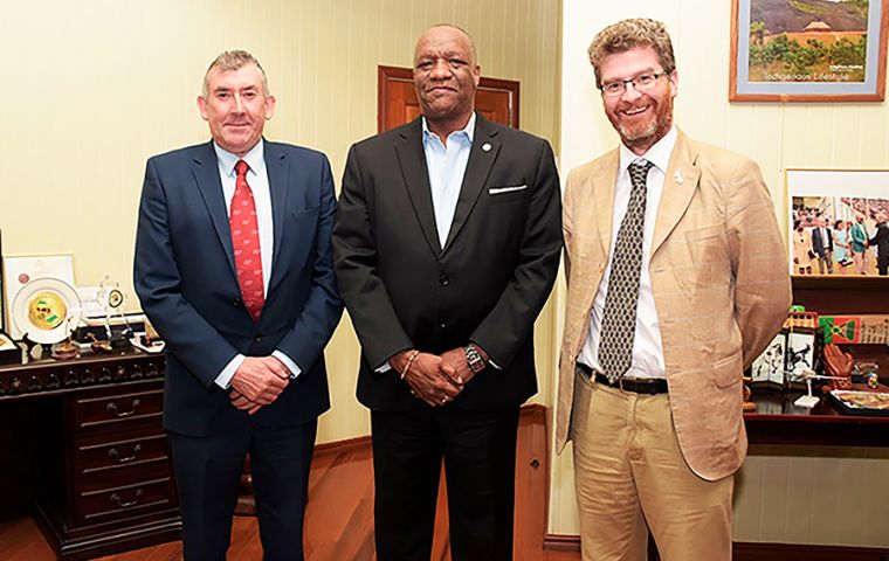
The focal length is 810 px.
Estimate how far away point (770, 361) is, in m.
2.865
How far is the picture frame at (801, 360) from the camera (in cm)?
285.9
